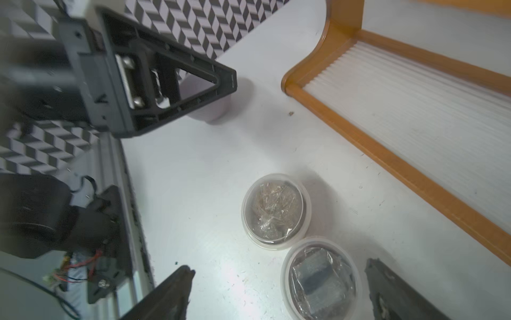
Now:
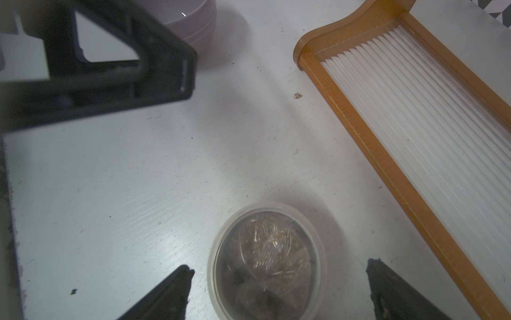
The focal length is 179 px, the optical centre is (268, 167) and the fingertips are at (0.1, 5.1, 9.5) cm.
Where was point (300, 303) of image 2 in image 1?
[294, 222]
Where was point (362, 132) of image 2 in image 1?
[335, 121]
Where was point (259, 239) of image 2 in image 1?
[266, 193]
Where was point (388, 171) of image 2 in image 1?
[359, 139]
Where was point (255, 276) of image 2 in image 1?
[267, 213]
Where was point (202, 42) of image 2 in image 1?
[225, 103]
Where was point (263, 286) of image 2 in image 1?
[271, 216]
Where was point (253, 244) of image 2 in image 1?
[264, 197]
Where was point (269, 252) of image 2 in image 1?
[273, 199]
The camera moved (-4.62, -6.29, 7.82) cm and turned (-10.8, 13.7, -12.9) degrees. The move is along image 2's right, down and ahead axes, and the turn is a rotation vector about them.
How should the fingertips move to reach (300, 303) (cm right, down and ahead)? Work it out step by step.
Same point in image 1: (294, 222)
Lens distortion: small
Corrected for the turn = (294, 222) rotated by (10.8, -13.7, 12.9) degrees = (242, 186)
Disparity in y = 186 − 303 = -117 px
Pixels from centre = 186 − 167 = 19 px
Depth = (focal length × move down − pixels from centre × move ahead) ÷ disparity = (179 × (-6.29) − 19 × 7.82) ÷ (-117) = (-1125.91 − 148.58) ÷ (-117) = -1274.49 ÷ (-117) = 10.9 cm
Right of the camera ≈ 1.9 cm
Down from the camera ≈ 7.7 cm
From the fingertips = (right, down, depth) − fingertips = (1.9, 7.7, 10.9) − (0.1, 5.1, 9.5) = (1.8, 2.6, 1.4) cm
If I closed now, would that point be between the fingertips? no
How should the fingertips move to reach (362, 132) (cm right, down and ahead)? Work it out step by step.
Same point in image 1: (335, 121)
Lens distortion: small
Corrected for the turn = (335, 121) rotated by (10.8, -13.7, 12.9) degrees = (304, 99)
Disparity in x = 304 − 362 = -58 px
Pixels from centre = 304 − 268 = 36 px
Depth = (focal length × move right − pixels from centre × move ahead) ÷ disparity = (179 × (-4.62) − 36 × 7.82) ÷ (-58) = (-826.98 − 281.52) ÷ (-58) = -1108.5 ÷ (-58) = 19.1 cm
Right of the camera ≈ 10.0 cm
Down from the camera ≈ -3.5 cm
From the fingertips = (right, down, depth) − fingertips = (10.0, -3.5, 19.1) − (0.1, 5.1, 9.5) = (9.9, -8.6, 9.6) cm
If I closed now, would that point be between the fingertips? no
